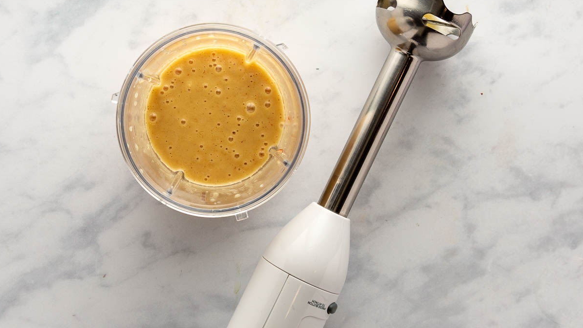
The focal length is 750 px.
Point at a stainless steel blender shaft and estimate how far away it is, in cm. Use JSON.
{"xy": [394, 80], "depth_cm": 46.6}
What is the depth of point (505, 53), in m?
0.509
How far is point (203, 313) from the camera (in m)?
0.507
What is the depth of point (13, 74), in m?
0.502
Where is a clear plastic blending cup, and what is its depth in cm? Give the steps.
Position in the image: (175, 178)
Edges: (143, 54), (276, 192)
Size in pixels = sqrt((276 - 143)^2 + (192 - 54)^2) = 192 px
Physical size ≈ 12.3 cm
Distance = focal length * physical size / size in pixels = 750 * 12.3 / 192 = 48.0 cm
